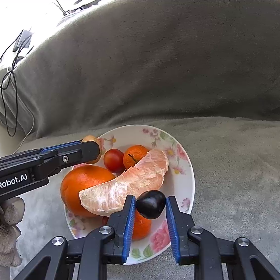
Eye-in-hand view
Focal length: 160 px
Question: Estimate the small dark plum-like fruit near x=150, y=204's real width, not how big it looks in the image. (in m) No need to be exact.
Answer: Around 0.02 m

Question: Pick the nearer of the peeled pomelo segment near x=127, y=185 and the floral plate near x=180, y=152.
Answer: The peeled pomelo segment

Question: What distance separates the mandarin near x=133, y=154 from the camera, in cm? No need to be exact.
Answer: Around 18 cm

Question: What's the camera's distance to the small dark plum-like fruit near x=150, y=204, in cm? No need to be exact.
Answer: Around 11 cm

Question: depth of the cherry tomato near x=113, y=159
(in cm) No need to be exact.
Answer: Around 20 cm

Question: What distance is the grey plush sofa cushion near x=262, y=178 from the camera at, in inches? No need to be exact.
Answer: Around 6 in

